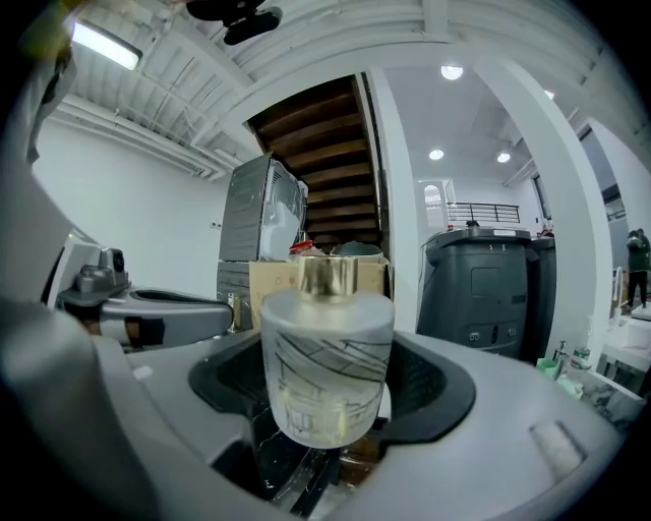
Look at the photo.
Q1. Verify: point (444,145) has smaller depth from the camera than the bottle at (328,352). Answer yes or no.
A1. no

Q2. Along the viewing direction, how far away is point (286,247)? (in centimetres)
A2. 110.7 cm

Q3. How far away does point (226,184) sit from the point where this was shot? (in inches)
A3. 93.6 in

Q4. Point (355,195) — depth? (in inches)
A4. 71.9 in

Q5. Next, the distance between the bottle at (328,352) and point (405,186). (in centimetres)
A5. 71.5 cm

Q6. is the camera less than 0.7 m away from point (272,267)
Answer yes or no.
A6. yes

